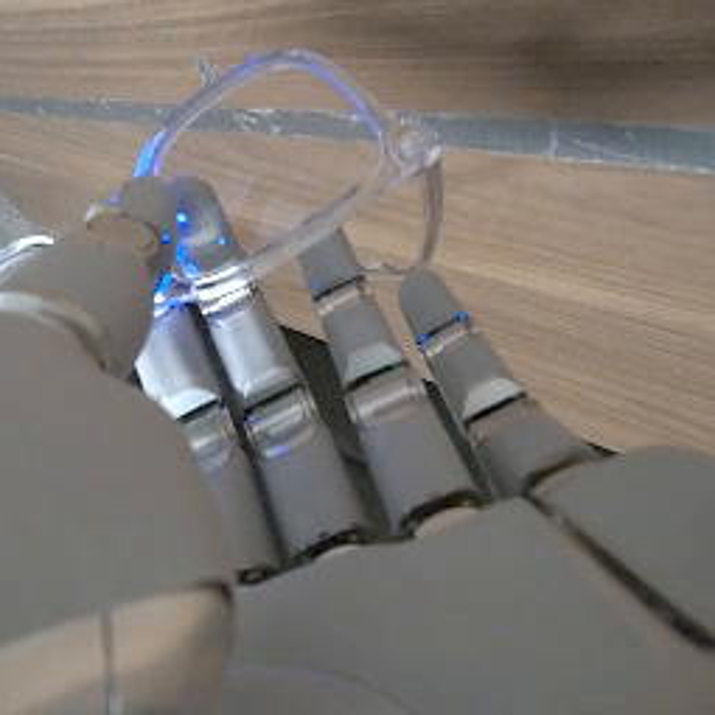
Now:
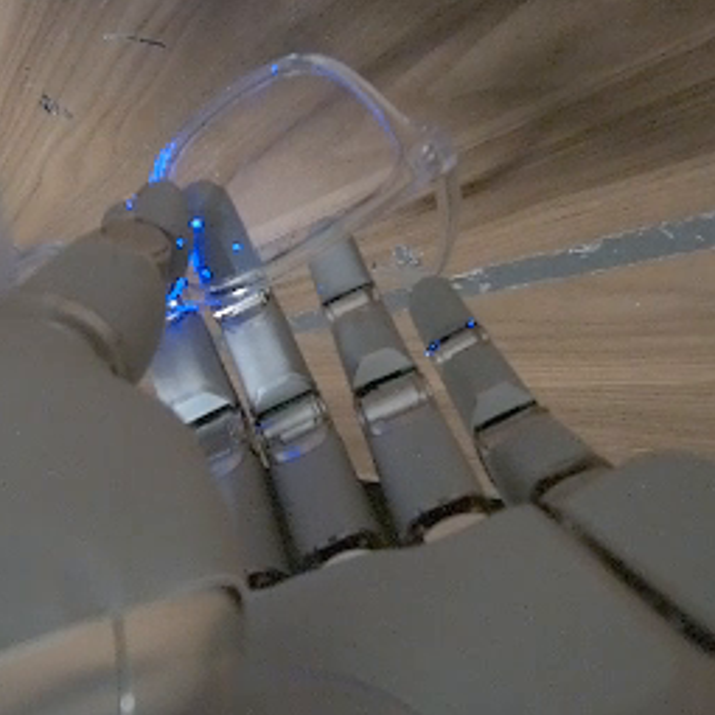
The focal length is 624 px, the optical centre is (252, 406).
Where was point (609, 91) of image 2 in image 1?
out of view
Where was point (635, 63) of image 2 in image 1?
out of view
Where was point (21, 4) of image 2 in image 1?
out of view
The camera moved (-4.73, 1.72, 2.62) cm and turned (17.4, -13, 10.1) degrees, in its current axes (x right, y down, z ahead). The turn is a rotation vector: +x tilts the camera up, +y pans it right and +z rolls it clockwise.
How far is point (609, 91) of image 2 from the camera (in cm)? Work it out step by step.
Same point in image 1: out of view, so can't triangulate
Estimated depth ≈ 21.7 cm
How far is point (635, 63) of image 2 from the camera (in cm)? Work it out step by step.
Same point in image 1: out of view, so can't triangulate
Estimated depth ≈ 20.6 cm
